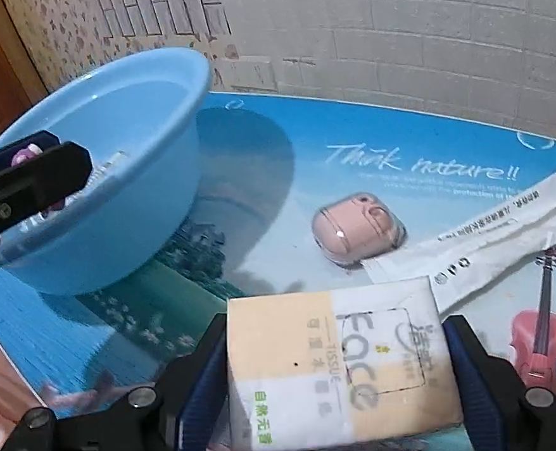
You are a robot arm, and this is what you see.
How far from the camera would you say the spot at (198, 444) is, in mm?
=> Somewhere near 80 millimetres.
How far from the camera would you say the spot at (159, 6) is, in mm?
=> Somewhere near 969 millimetres.
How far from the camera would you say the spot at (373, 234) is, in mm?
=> Somewhere near 219 millimetres.
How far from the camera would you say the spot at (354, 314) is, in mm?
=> Somewhere near 106 millimetres.
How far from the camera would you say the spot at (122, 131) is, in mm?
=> Somewhere near 367 millimetres.
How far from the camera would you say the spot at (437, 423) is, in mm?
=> Somewhere near 85 millimetres.
